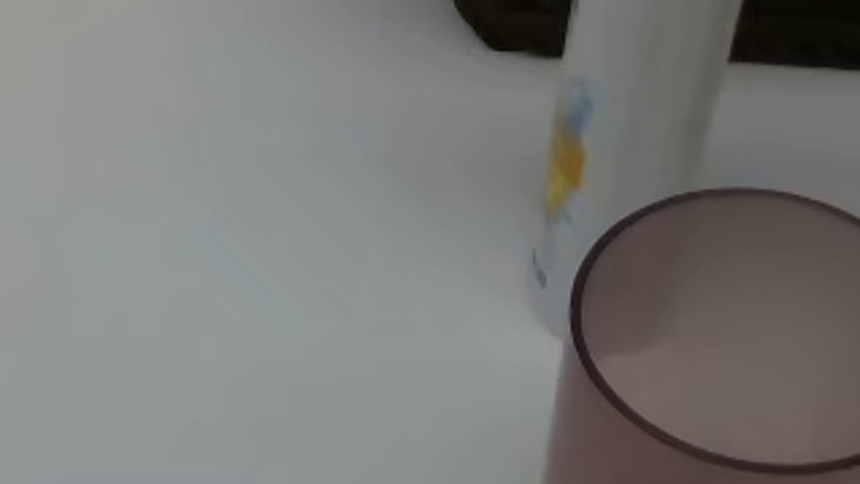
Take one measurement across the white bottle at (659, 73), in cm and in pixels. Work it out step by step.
Actual span ≈ 3.7 cm
Edges: (563, 57), (718, 83)
Span in pixels = sqrt((718 - 563)^2 + (83 - 57)^2) = 157 px
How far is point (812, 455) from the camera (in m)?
0.365
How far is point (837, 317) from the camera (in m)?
0.347
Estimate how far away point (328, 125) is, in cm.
49.6
